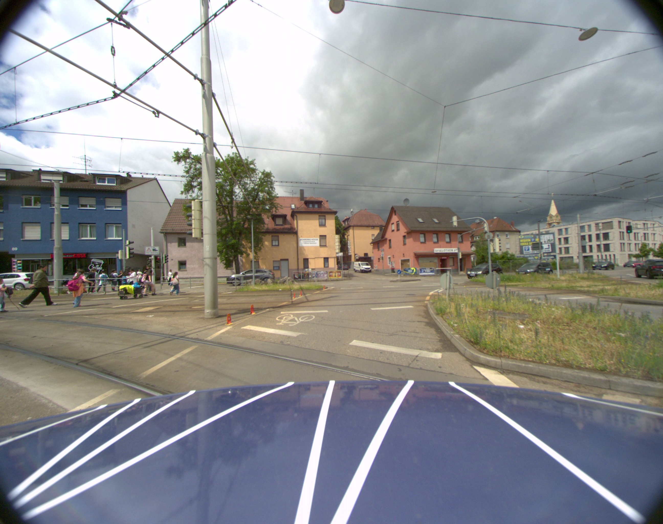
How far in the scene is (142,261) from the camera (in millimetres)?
28698

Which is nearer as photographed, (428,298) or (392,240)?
(428,298)

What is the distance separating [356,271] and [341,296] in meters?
33.6

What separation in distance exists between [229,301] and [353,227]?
48346 mm

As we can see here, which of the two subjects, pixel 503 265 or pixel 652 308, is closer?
pixel 652 308

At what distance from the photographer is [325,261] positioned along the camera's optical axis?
29.9 m

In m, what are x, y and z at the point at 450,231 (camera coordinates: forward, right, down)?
(34.35, 17.36, -4.79)

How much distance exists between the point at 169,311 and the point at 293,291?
7.14 metres

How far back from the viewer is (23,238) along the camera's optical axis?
22616mm

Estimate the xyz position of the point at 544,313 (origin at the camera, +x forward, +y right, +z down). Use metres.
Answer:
(5.75, 5.23, 1.21)

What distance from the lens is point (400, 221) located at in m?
36.0

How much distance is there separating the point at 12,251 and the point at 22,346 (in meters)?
29.9

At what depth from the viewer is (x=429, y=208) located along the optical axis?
125 ft

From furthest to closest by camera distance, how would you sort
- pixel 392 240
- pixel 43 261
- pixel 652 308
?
pixel 392 240 → pixel 43 261 → pixel 652 308

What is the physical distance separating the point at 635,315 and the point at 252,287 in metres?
17.2

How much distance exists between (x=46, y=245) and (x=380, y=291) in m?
32.6

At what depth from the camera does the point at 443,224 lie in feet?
115

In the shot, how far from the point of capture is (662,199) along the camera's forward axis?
18.7 meters

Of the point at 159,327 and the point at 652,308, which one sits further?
the point at 652,308

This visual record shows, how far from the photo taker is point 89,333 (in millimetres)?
5873

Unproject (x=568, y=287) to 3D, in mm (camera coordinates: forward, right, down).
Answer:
(13898, 14080, 1394)

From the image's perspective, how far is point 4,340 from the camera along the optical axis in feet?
17.7

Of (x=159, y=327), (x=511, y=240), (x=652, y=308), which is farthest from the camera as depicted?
(x=511, y=240)
